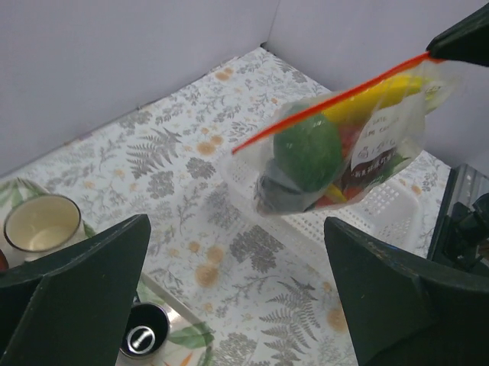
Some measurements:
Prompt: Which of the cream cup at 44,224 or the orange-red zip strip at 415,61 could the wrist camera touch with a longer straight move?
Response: The cream cup.

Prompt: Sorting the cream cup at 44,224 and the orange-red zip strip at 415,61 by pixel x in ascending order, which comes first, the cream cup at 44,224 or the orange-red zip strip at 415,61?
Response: The cream cup.

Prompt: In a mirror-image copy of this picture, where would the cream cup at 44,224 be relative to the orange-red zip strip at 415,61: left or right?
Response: Right.

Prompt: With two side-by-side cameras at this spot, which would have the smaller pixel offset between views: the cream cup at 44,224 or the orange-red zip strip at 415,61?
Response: The cream cup.

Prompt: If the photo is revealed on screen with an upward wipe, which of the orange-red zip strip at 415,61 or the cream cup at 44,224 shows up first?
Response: The cream cup.

